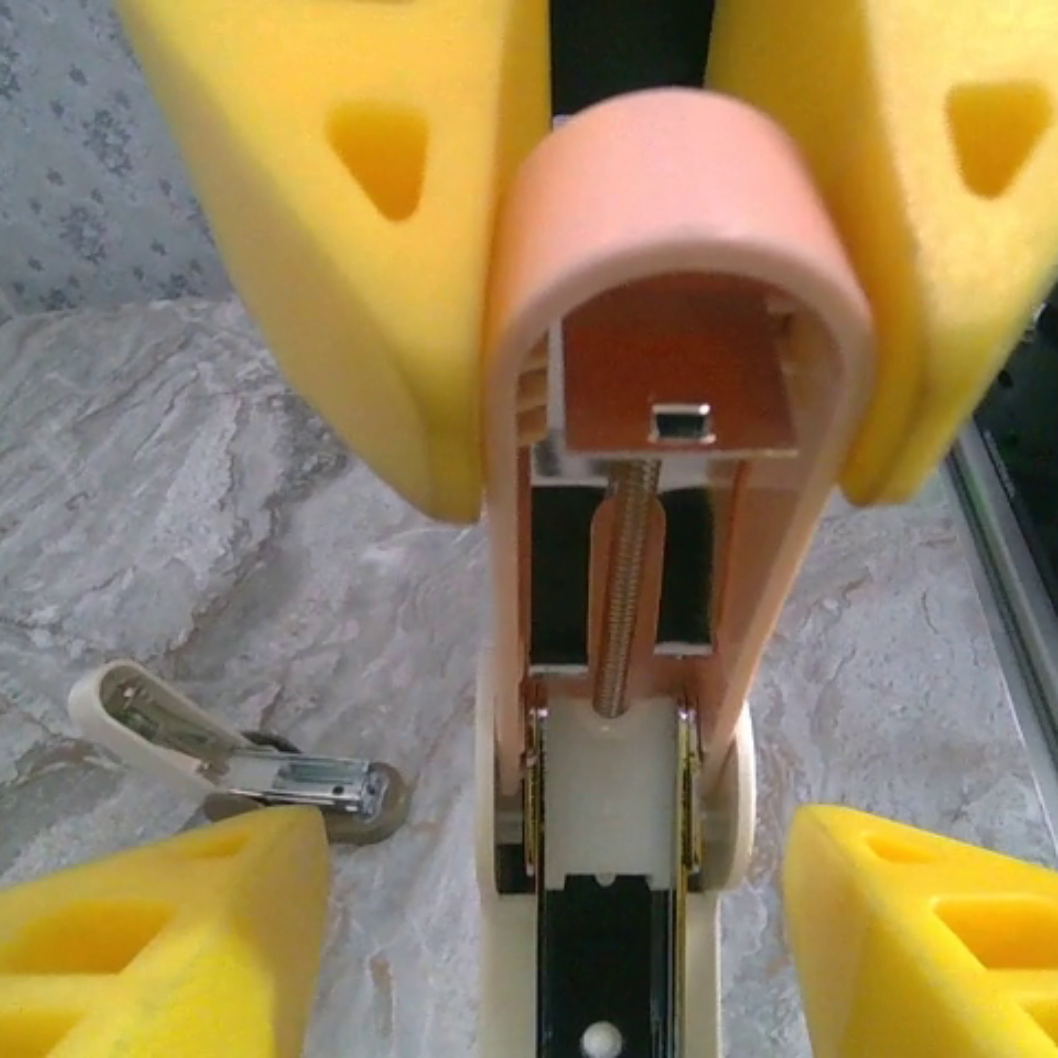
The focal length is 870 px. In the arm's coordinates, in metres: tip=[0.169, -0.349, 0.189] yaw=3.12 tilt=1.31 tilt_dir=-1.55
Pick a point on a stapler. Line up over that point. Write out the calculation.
Stapler: pixel (675, 223)
Where the gripper would land: (554, 855)
Gap right in the picture ≈ 0.018 m
Gap up in the picture ≈ -0.008 m (measured parallel to the ground, though from here the point appears above the landing spot)
Picture right, in the arm's axes = (cos(yaw), sin(yaw)) = (cos(3.12), sin(3.12)) = (-1.000, 0.022)
Picture up, in the arm's axes = (-sin(yaw), cos(yaw)) = (-0.022, -1.000)
Move = gap right × picture right + gap up × picture up = 0.018 × (-1.000, 0.022) + (-0.008) × (-0.022, -1.000) = (-0.018, 0.008) m
New position = tip + move = (0.169, -0.349) + (-0.018, 0.008) = (0.151, -0.341) m
Distance to move = √((-0.018)² + 0.008²) = 0.01970 m
Lined up before the move (within 0.02 m)? 0.01970 < 0.02, so yes
